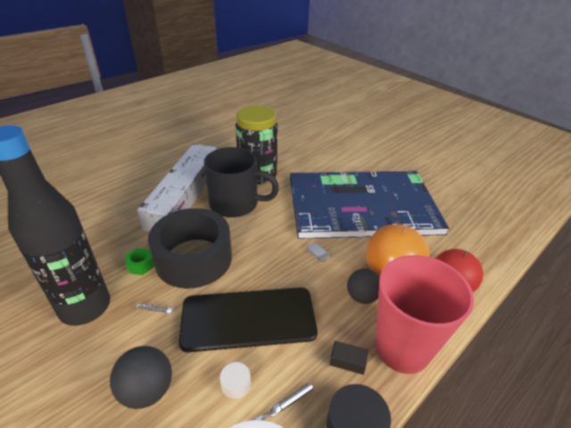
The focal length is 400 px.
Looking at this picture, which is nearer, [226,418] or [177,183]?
[226,418]

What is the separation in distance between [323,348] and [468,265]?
0.199m

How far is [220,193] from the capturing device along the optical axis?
58.6 cm

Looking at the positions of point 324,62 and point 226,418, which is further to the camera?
point 324,62

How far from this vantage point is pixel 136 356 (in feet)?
1.218

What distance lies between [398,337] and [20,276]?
1.542 feet

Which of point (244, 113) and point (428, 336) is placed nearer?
point (428, 336)

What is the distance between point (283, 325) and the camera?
1.499 feet

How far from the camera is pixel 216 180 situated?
0.574m

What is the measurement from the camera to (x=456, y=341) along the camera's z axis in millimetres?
457

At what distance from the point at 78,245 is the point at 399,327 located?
0.328 metres

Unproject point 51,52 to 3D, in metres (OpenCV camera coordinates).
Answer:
(-0.853, -0.590, 1.451)

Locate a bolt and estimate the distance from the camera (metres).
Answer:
(156, 308), 0.472 metres

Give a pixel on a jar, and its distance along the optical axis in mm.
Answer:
[259, 136], 617 mm

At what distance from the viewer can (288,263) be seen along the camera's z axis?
0.543 m

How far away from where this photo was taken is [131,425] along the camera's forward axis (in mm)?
377

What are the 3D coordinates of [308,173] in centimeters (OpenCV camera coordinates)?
(3.9, -7.0, 68.9)

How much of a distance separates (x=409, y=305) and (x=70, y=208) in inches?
14.65

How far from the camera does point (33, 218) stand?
1.199ft
